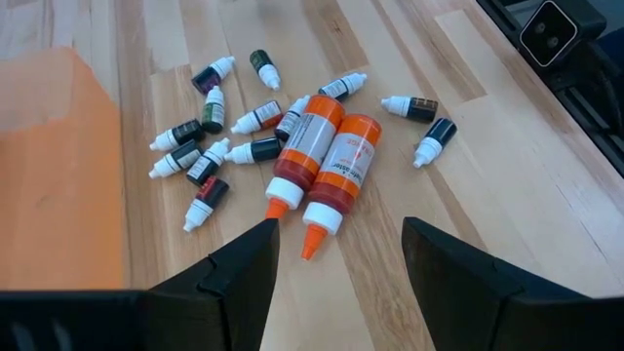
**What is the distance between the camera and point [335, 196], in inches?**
About 9.0 in

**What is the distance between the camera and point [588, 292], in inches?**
About 8.6 in

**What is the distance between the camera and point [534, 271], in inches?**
About 8.9 in

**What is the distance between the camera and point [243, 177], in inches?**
About 10.9 in

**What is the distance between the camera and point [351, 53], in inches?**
About 12.9 in

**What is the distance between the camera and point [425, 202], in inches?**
About 10.0 in

